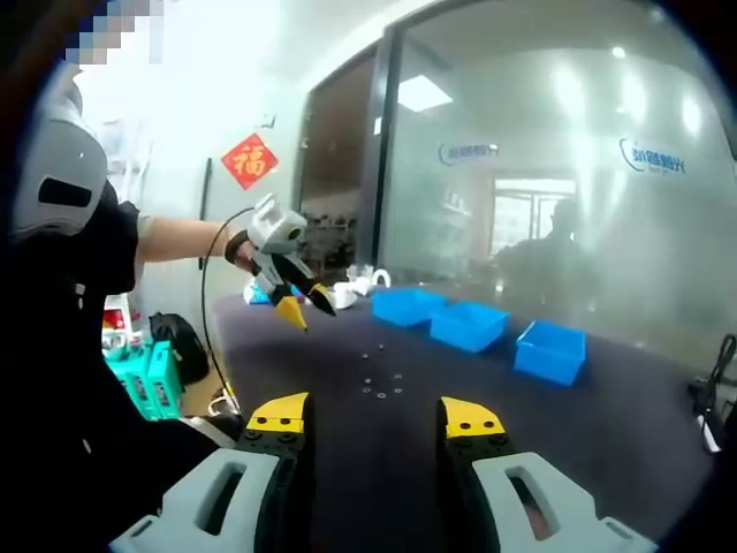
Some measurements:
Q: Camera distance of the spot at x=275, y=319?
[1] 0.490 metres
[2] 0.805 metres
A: 1
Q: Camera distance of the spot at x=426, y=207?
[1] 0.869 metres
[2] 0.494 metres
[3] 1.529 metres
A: 1
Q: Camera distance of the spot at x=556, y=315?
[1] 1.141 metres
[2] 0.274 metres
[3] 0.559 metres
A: 3
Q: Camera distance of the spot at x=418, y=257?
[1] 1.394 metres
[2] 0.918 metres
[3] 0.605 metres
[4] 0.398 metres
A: 2
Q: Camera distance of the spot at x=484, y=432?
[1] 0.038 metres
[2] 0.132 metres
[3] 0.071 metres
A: 3
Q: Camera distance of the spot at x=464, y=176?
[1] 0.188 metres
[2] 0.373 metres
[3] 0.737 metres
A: 3
